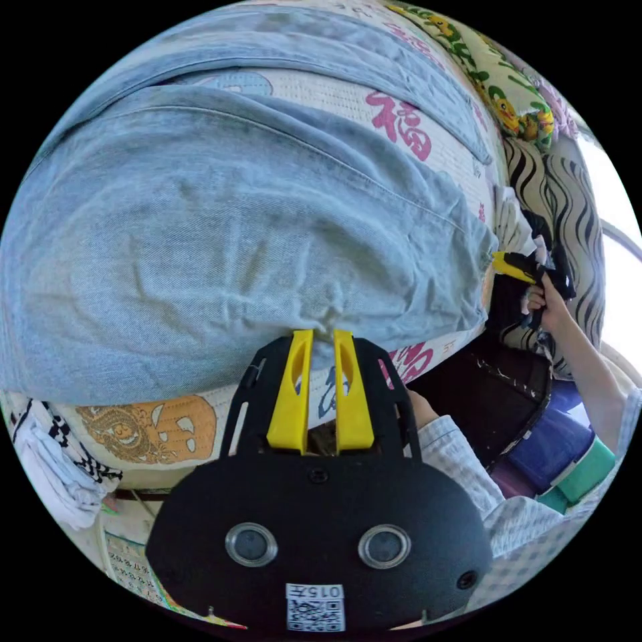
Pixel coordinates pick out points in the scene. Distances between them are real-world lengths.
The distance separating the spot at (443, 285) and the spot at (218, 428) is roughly 36.2cm.
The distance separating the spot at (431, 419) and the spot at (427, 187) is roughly 43.7cm.
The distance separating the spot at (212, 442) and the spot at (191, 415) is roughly 4.4cm.
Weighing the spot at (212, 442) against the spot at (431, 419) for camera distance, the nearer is the spot at (212, 442).
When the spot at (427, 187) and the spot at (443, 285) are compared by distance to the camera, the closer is the spot at (427, 187).
